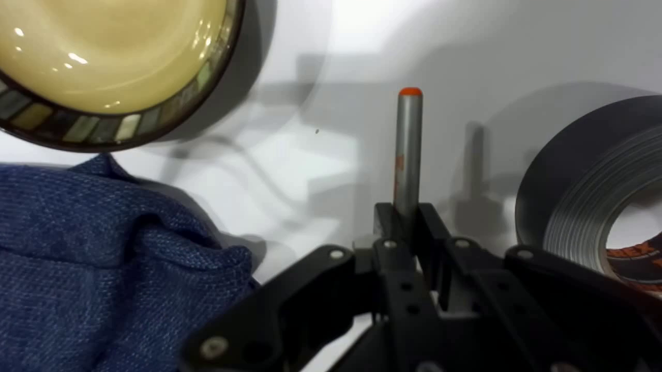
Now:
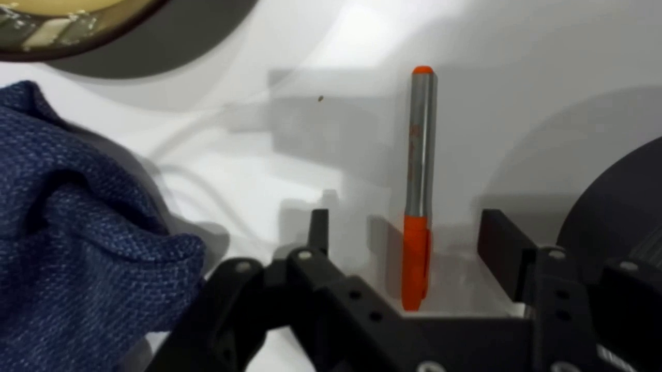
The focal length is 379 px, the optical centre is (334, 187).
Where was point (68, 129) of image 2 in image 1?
[138, 183]
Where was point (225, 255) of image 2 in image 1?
[266, 256]
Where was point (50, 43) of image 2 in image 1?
[132, 135]
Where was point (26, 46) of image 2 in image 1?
[117, 140]
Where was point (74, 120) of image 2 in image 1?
[139, 174]
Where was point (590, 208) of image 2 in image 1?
[533, 181]
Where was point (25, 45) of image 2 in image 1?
[116, 139]
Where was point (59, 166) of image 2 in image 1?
[142, 212]
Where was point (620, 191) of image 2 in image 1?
[550, 166]
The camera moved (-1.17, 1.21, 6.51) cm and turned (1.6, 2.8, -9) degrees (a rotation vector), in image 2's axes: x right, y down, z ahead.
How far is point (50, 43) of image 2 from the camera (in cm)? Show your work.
In image 1: (132, 135)
Lens distortion: small
Corrected for the turn = (132, 135) rotated by (-1.6, -2.8, 9) degrees = (119, 111)
Parallax in x = 119 - 50 = 69 px
Pixels from centre = 119 - 334 = -215 px
Depth = (focal length × move right - pixels from centre × move ahead) / parallax = (379 × (-1.17) - (-215) × 6.51) / 69 = (-443.43 - (-1399.65)) / 69 = 956.22 / 69 = 13.9 cm
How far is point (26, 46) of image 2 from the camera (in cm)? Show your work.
In image 1: (117, 140)
Lens distortion: small
Corrected for the turn = (117, 140) rotated by (-1.6, -2.8, 9) degrees = (102, 114)
Parallax in x = 102 - 26 = 76 px
Pixels from centre = 102 - 334 = -232 px
Depth = (focal length × move right - pixels from centre × move ahead) / parallax = (379 × (-1.17) - (-232) × 6.51) / 76 = (-443.43 - (-1510.32)) / 76 = 1066.89 / 76 = 14.0 cm
